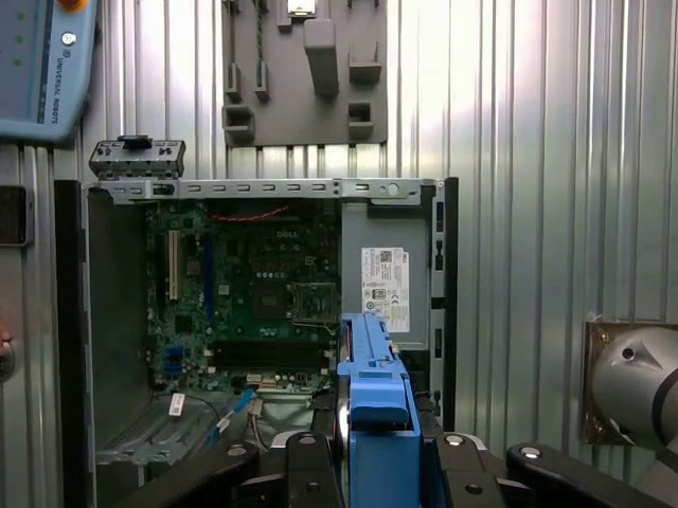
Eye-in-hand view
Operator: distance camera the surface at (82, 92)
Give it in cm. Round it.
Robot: 51 cm
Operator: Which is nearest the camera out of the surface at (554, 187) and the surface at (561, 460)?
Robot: the surface at (561, 460)
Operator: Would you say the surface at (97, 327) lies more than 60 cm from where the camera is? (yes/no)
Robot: no
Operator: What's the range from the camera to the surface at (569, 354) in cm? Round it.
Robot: 53 cm
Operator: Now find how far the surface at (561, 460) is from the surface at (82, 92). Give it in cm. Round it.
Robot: 61 cm
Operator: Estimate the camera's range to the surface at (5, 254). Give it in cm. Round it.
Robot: 55 cm
